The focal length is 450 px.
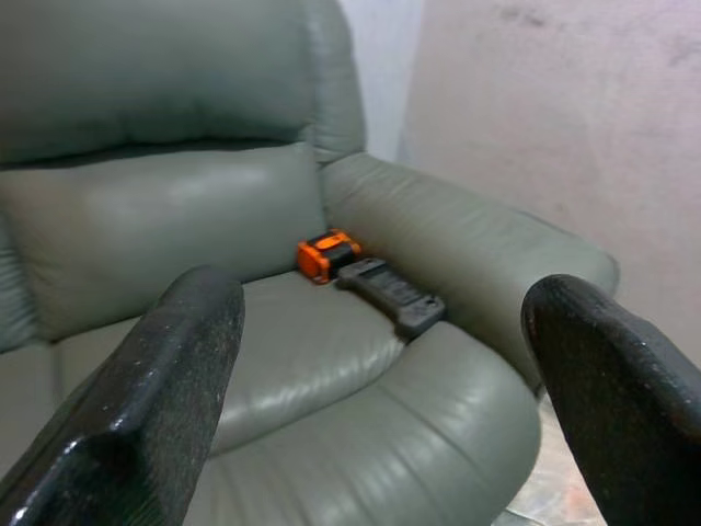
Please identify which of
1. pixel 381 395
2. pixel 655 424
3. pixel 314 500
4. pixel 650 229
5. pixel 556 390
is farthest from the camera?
pixel 650 229

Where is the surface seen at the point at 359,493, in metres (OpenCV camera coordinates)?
(0.007, 0.275, 0.529)

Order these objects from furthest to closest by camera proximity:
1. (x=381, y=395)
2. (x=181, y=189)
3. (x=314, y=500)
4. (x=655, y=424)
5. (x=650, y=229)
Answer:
(x=650, y=229) > (x=181, y=189) > (x=381, y=395) > (x=314, y=500) > (x=655, y=424)

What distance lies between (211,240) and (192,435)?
0.796 m

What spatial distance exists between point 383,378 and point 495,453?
190 millimetres

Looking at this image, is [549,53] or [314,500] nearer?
[314,500]

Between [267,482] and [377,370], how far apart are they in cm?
24.7

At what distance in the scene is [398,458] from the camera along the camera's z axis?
56.8 cm

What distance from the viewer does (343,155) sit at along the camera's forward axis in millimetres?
1021

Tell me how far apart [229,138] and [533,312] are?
86.4 cm

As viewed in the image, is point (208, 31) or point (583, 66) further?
point (583, 66)

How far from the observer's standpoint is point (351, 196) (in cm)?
95.5

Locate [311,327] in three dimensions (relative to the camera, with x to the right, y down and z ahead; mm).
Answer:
(-74, 111, 776)

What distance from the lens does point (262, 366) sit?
27.13 inches

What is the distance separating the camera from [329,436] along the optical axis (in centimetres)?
59.4

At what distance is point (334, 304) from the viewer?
0.832 meters

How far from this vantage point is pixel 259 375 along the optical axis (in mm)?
673

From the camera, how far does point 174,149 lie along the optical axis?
830 mm

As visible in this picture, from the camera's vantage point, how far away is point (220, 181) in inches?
33.28

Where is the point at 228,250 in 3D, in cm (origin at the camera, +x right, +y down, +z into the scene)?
(-23.9, -2.5, 84.4)

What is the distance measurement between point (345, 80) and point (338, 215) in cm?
32.2

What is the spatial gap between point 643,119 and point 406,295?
644 mm

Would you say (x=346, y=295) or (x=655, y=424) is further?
(x=346, y=295)
